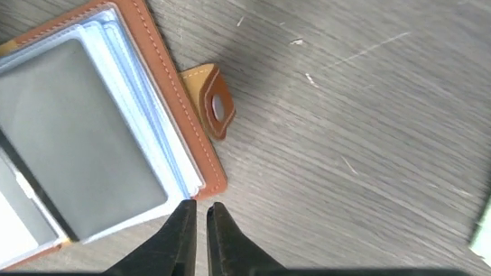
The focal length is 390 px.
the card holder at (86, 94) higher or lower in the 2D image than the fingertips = Higher.
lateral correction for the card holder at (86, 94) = Left.
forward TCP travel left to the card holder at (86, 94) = 4.8 centimeters.
